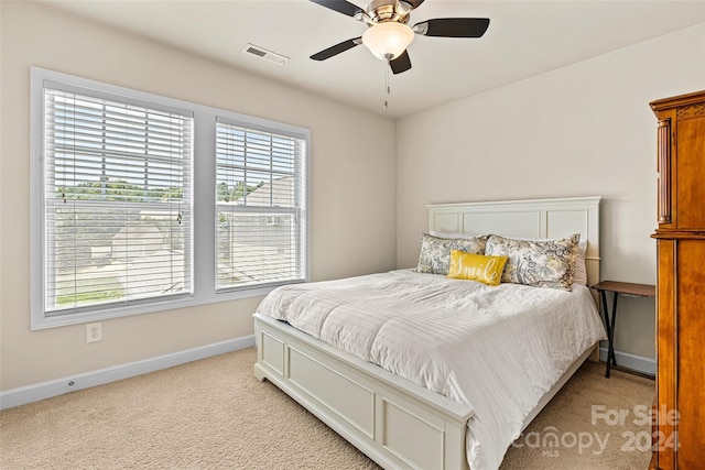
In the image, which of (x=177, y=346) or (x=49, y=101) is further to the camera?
(x=177, y=346)

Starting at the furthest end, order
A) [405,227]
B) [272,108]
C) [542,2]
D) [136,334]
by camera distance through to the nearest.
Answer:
[405,227]
[272,108]
[136,334]
[542,2]

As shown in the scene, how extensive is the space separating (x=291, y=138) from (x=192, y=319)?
2.04 meters

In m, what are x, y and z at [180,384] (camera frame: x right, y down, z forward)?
(-1.29, 1.13, 2.51)

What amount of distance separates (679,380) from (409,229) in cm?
335

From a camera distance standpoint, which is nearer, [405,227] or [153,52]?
[153,52]

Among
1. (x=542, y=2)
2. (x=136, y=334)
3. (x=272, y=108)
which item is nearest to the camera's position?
(x=542, y=2)

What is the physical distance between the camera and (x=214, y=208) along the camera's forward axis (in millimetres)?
3055

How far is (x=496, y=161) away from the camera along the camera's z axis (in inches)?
142

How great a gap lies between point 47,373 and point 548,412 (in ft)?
11.0

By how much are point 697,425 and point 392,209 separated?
143 inches

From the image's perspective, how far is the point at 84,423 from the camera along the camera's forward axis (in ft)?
6.66

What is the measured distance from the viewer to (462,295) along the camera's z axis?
2344mm

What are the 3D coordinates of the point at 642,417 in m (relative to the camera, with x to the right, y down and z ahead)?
(1.77, 1.12, 2.04)

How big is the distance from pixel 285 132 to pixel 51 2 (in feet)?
6.22

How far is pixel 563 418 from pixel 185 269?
3016 mm

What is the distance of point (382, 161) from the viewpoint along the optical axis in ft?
14.7

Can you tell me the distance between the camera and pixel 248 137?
3.29 metres

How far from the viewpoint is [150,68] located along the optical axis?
2.70m

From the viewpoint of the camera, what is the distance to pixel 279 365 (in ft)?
7.74

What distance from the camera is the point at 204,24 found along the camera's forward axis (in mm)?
2461

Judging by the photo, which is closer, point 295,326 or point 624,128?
point 295,326

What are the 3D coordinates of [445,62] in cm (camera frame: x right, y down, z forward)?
(83, -154, 298)
